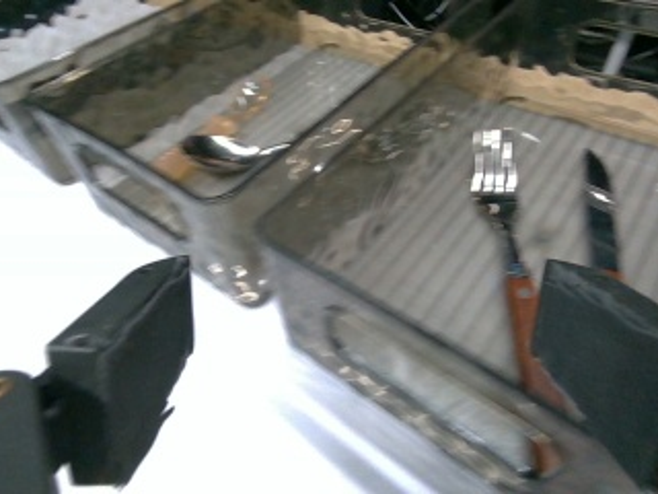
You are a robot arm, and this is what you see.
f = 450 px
What's the z-distance of the spoon near (223, 151) from the camera? In inches, please.
=> Around 11.6 in.
How big is the depth gap between the point at (147, 128) and the knife near (603, 210)? In inches, please.
=> The point at (147, 128) sits 2.7 in further back.
Give me the range from the camera to the point at (153, 56). In inches, please.
=> 12.0 in, roughly.
How much farther from the camera is the point at (323, 250) than the point at (280, 161)? In inches, please.
=> Around 1.1 in deeper.
What's the depth of the point at (362, 330) in this frame? In inches, please.
=> 5.9 in, roughly.
Find the real distance, not the image one, between the spoon near (223, 151) and the point at (91, 252). In inches, please.
=> I get 4.0 in.
Estimate how far from the lens the point at (473, 350) is. In inches, please.
=> Close to 8.1 in.
Range to the fork near (498, 175)? In inches, please.
=> Roughly 10.6 in from the viewpoint.
